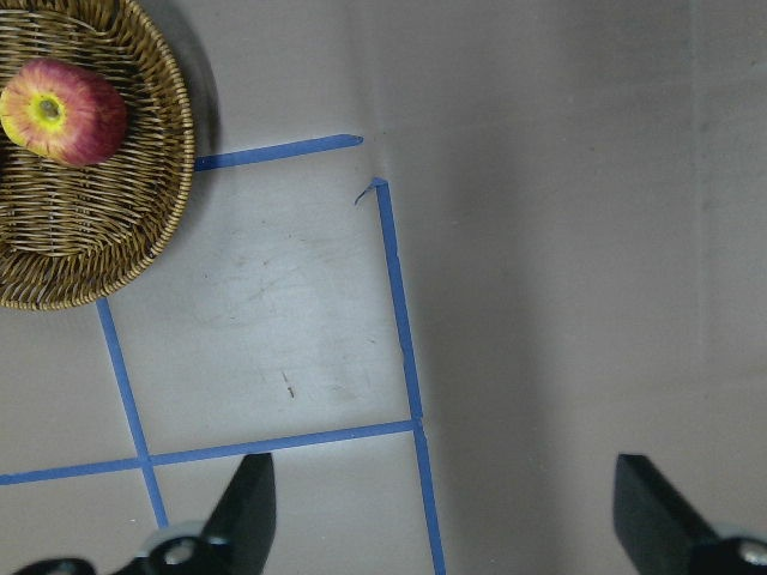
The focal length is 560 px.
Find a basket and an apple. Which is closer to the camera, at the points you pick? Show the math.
Basket: at (84, 230), depth ~ 43.6 cm
Apple: at (62, 110), depth ~ 36.1 cm
Comparison: 36.1 < 43.6
Answer: apple
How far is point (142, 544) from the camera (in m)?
0.510
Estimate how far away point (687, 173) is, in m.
0.422
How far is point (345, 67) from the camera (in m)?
0.406
